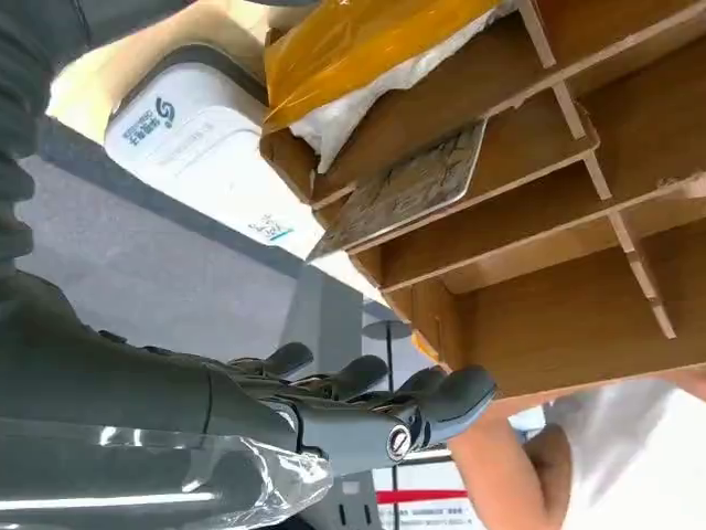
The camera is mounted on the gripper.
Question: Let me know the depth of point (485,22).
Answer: It's 6 inches away.

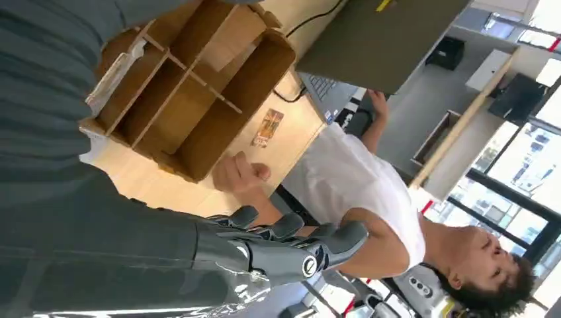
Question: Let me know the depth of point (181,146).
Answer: It's 14 inches away.

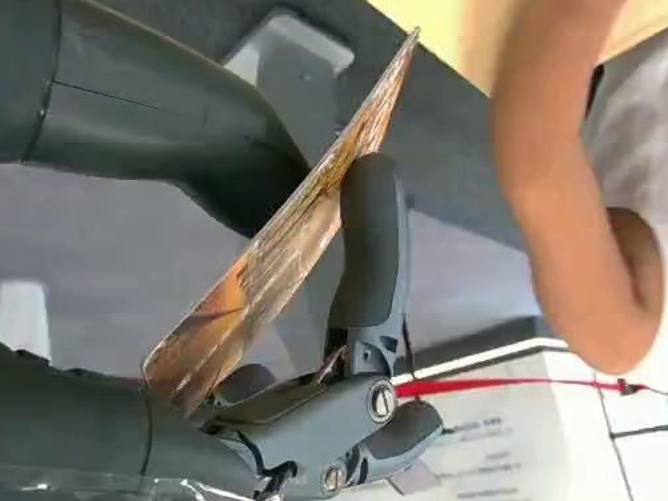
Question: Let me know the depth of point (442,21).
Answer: It's 19 inches away.

